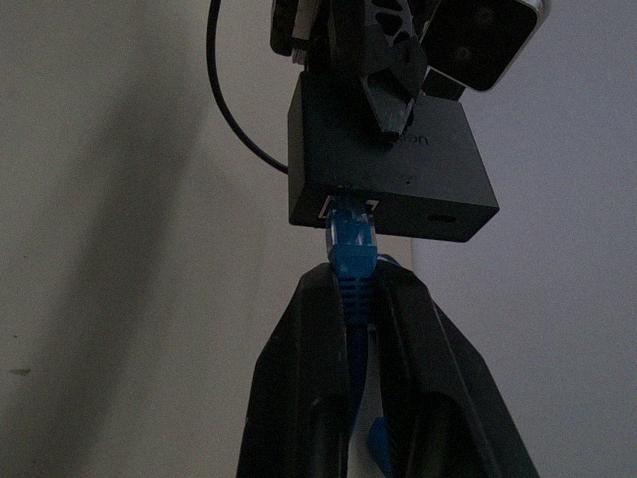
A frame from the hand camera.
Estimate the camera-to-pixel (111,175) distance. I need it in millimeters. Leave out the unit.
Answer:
216
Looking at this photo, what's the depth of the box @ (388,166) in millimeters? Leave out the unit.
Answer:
104
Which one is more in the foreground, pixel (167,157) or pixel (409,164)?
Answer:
pixel (409,164)
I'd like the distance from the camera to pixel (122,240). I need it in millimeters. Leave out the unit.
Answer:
212
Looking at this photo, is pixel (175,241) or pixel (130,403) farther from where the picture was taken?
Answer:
pixel (175,241)
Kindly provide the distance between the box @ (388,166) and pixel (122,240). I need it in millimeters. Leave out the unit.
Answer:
165
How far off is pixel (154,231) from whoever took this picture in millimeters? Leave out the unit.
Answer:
234
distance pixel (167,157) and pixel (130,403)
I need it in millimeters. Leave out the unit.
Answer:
151
